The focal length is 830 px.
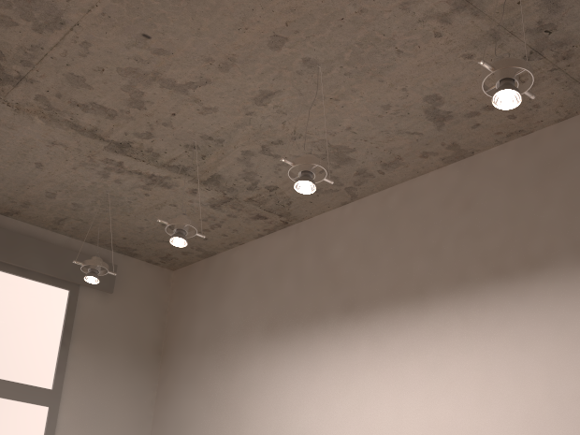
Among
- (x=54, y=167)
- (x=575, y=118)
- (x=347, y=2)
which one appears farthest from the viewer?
(x=54, y=167)

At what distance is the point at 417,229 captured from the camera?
359 centimetres

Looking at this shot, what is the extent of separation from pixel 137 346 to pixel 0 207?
1126mm

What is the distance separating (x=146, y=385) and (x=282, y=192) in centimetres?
170

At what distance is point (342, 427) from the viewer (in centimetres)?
355

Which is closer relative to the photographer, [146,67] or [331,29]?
[331,29]

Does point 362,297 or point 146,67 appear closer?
point 146,67

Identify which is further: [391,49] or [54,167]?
[54,167]

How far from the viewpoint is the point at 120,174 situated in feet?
13.2

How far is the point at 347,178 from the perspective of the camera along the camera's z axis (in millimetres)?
3794

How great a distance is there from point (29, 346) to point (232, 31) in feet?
8.16

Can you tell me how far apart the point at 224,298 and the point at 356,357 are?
4.11ft

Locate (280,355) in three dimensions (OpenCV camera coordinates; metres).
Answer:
(-0.05, 0.69, 4.09)

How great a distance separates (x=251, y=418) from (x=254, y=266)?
0.87 m

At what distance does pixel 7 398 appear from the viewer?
4.40m

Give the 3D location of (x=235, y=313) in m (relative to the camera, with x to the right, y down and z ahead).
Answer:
(-0.30, 0.53, 4.55)

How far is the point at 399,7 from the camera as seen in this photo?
2673 millimetres

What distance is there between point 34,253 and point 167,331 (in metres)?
0.94

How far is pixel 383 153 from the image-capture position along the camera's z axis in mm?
3547

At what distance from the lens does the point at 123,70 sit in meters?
3.17

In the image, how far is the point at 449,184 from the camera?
3532mm

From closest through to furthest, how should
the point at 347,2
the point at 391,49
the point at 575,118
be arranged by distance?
the point at 347,2 < the point at 391,49 < the point at 575,118

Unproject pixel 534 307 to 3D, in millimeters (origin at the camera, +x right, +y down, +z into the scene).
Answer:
(884, 322, 2961)
